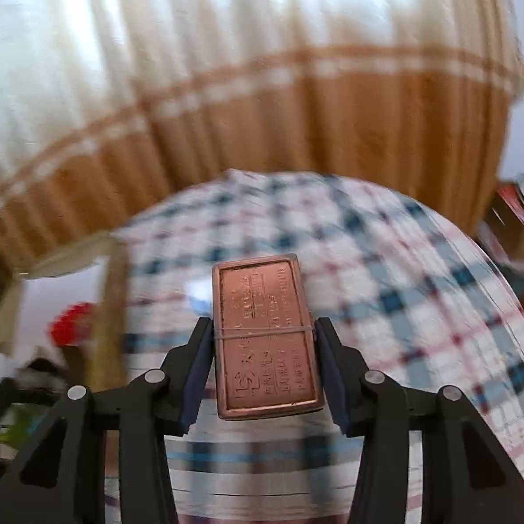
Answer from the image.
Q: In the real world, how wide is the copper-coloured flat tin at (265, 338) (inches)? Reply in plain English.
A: The copper-coloured flat tin at (265, 338) has a width of 1.6 in.
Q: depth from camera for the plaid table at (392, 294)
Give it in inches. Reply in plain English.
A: Measured from the camera, the plaid table at (392, 294) is 8.5 in away.
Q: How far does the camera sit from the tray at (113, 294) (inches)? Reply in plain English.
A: The estimated depth of the tray at (113, 294) from the camera is 9.9 in.
